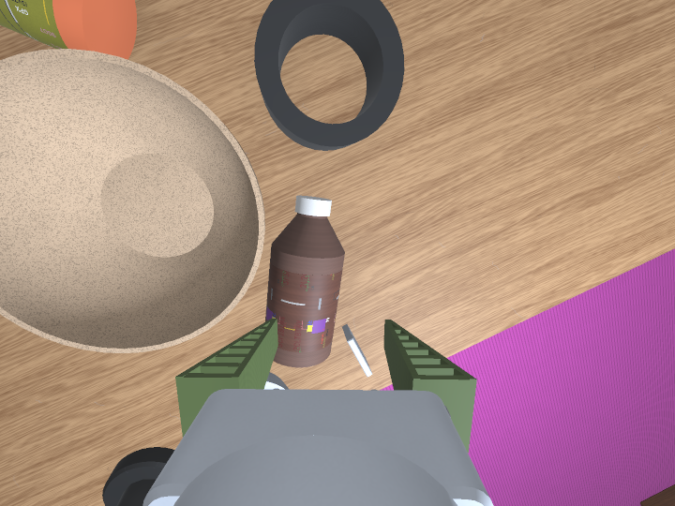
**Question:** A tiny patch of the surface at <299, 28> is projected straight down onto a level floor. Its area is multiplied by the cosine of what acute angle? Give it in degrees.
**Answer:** about 90 degrees

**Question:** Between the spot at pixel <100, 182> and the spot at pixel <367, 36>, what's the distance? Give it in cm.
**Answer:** about 24.3 cm

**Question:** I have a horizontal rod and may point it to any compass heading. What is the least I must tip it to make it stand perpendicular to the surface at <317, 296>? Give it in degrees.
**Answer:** about 75 degrees

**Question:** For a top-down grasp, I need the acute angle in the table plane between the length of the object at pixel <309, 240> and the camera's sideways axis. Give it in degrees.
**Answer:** about 82 degrees

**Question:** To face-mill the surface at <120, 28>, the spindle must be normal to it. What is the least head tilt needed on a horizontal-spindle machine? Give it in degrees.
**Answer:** about 0 degrees

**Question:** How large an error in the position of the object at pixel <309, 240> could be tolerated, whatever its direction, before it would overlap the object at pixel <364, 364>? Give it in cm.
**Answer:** about 1.6 cm

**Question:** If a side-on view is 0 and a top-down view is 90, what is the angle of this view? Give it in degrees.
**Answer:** about 72 degrees

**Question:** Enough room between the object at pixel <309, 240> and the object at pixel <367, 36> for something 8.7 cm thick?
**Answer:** nope

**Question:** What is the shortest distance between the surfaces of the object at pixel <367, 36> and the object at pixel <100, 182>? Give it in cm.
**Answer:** about 3.4 cm

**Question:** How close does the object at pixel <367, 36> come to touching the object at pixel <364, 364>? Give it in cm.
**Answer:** about 18.1 cm

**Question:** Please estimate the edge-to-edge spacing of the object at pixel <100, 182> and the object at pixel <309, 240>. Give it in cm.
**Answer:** about 1.4 cm

